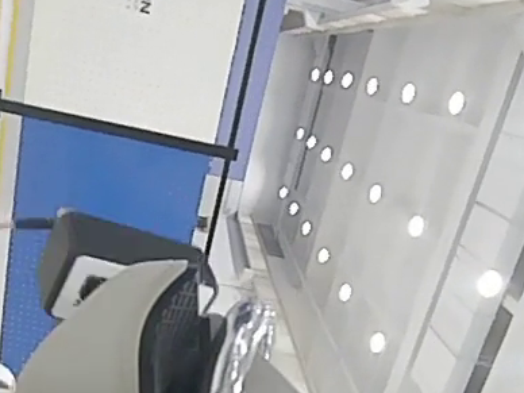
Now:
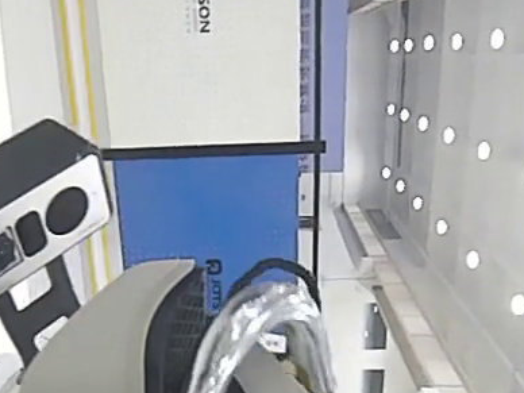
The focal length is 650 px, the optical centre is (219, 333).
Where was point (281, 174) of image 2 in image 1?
[188, 171]
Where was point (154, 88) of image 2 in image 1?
[80, 54]
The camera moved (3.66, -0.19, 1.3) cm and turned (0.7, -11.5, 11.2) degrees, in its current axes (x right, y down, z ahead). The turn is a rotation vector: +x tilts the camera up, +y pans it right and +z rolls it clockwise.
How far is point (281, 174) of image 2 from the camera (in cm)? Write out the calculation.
In image 1: (188, 171)
Lens distortion: small
Corrected for the turn = (188, 171) rotated by (-0.7, 11.5, -11.2) degrees = (288, 175)
Parallax in x = 288 − 281 = 7 px, too small to triangulate
Depth ≈ 326.6 cm
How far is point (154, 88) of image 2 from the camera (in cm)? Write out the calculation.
In image 1: (80, 54)
Lens distortion: small
Corrected for the turn = (80, 54) rotated by (-0.7, 11.5, -11.2) degrees = (163, 90)
Parallax in x = 163 − 154 = 9 px, too small to triangulate
Depth ≈ 313.0 cm
